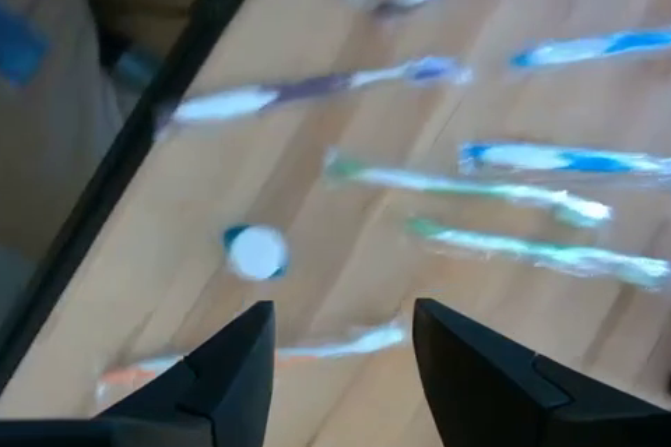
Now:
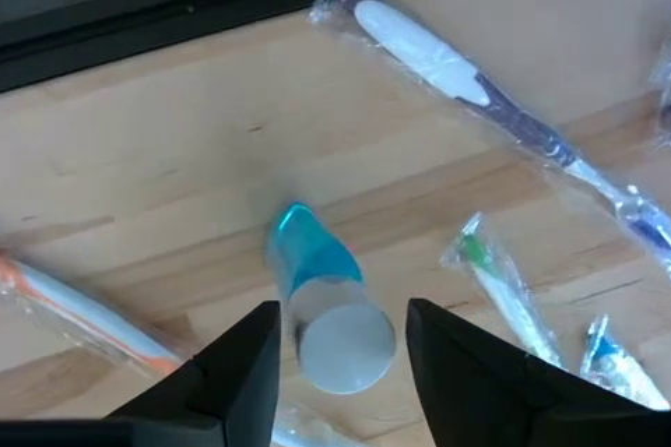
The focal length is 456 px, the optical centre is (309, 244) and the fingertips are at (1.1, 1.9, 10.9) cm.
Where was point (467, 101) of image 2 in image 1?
[270, 103]
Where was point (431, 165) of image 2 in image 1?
[282, 148]
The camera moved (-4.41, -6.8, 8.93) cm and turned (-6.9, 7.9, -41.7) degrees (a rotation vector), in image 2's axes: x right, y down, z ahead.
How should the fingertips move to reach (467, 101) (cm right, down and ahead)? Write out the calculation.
Match in image 1: (270, 103)
Lens distortion: small
Without the rotation = (270, 103) rotated by (6.9, -7.9, 41.7) degrees = (338, 32)
Shift in x = 338 − 467 = -129 px
Pixels from centre = 338 − 309 = 29 px
Depth = (focal length × move right − pixels from centre × move ahead) / shift = (456 × (-4.41) − 29 × 8.93) / (-129) = (-2010.96 − 258.97) / (-129) = -2269.93 / (-129) = 17.6 cm
Right of the camera = (x − centre x) × depth / focal length = (467 − 309) × 17.6 / 456 = 6.1 cm
Down from the camera = (y − centre y) × depth / focal length = (101 − 244) × 17.6 / 456 = -5.5 cm
Offset = (right, down, depth) − fingertips = (6.1, -5.5, 17.6) − (1.1, 1.9, 10.9) = (5.0, -7.4, 6.7) cm
Would closing now pinch that exact spot? no
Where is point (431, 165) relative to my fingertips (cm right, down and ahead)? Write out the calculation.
Match in image 1: (282, 148)
Lens distortion: small
Without the rotation = (282, 148) rotated by (6.9, -7.9, 41.7) degrees = (315, 77)
Shift in x = 315 − 431 = -116 px
Pixels from centre = 315 − 309 = 6 px
Depth = (focal length × move right − pixels from centre × move ahead) / shift = (456 × (-4.41) − 6 × 8.93) / (-116) = (-2010.96 − 53.58) / (-116) = -2064.54 / (-116) = 17.8 cm
Right of the camera = (x − centre x) × depth / focal length = (431 − 309) × 17.8 / 456 = 4.8 cm
Down from the camera = (y − centre y) × depth / focal length = (165 − 244) × 17.8 / 456 = -3.1 cm
Offset = (right, down, depth) − fingertips = (4.8, -3.1, 17.8) − (1.1, 1.9, 10.9) = (3.7, -5.0, 6.9) cm
Would closing now pinch that exact spot? no
